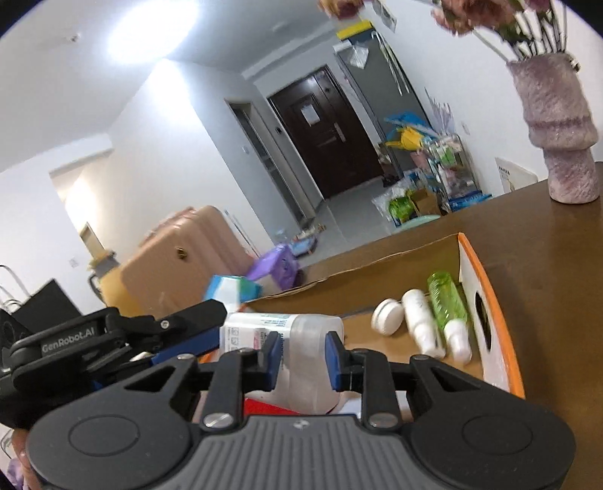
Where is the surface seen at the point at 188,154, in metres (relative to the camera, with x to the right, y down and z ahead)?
(-1.214, -1.246, 2.618)

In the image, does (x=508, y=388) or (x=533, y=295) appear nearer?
(x=508, y=388)

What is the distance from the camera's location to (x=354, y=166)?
4.450m

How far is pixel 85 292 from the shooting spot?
2171 mm

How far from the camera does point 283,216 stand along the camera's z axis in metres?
3.442

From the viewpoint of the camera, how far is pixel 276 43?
10.311ft

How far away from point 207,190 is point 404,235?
2.692m

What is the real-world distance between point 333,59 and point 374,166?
1.953 meters

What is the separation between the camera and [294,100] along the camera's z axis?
4.055 meters

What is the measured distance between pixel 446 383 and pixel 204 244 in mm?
525

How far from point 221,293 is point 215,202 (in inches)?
103.23

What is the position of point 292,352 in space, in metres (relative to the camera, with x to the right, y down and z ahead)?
(-0.005, 0.041, 0.140)

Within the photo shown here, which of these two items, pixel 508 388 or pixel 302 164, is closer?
pixel 508 388

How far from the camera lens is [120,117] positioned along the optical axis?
254.2 cm

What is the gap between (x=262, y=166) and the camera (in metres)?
3.373

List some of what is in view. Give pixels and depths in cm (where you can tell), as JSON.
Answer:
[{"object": "white bottle", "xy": [420, 320], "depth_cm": 26.7}, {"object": "white round case", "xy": [386, 316], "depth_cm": 29.3}, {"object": "box", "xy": [490, 309], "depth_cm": 18.1}, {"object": "green bottle", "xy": [449, 305], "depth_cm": 26.1}, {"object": "table", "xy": [547, 264]}]

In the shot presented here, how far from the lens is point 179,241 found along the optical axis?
51.3cm

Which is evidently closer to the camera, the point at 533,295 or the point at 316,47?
the point at 533,295
